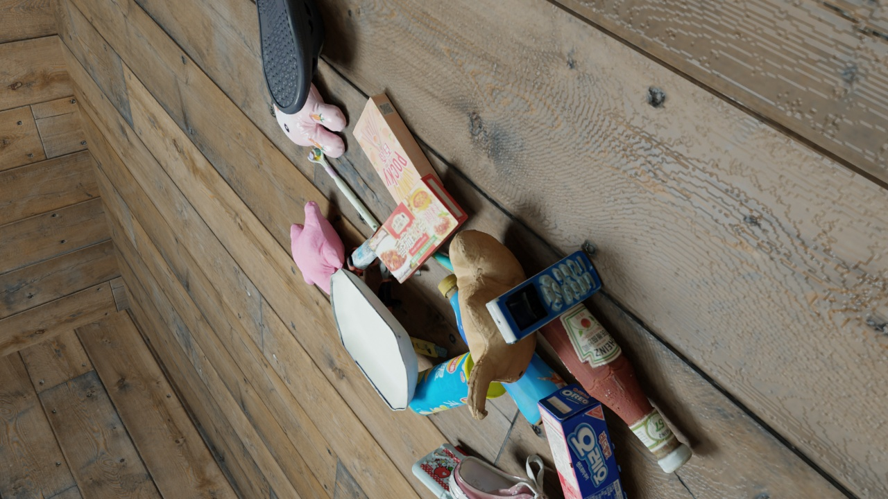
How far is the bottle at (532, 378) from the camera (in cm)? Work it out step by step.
Opposite edges: (438, 285), (548, 395)
Physical span across the line of sight ≈ 19.8 cm
Apparent span = √((548 − 438)² + (395 − 285)²) = 156 px
Focal length ≈ 640 px
Distance from the camera = focal length × physical span / apparent span = 640 × 19.8 / 156 = 81.2 cm
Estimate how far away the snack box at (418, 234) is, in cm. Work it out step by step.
Opposite edges: (449, 193), (382, 263)
Physical span across the line of sight ≈ 12.7 cm
Apparent span = √((449 − 382)² + (263 − 193)²) = 97 px
Distance from the camera = focal length × physical span / apparent span = 640 × 12.7 / 97 = 83.8 cm
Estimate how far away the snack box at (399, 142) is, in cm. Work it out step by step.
Opposite edges: (381, 93), (439, 183)
Physical span across the line of sight ≈ 14.6 cm
Apparent span = √((439 − 381)² + (183 − 93)²) = 107 px
Distance from the camera = focal length × physical span / apparent span = 640 × 14.6 / 107 = 87.3 cm
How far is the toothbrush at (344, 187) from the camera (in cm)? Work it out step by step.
Opposite edges: (311, 150), (379, 226)
Physical span across the line of sight ≈ 16.6 cm
Apparent span = √((379 − 311)² + (226 − 150)²) = 102 px
Distance from the camera = focal length × physical span / apparent span = 640 × 16.6 / 102 = 104.2 cm
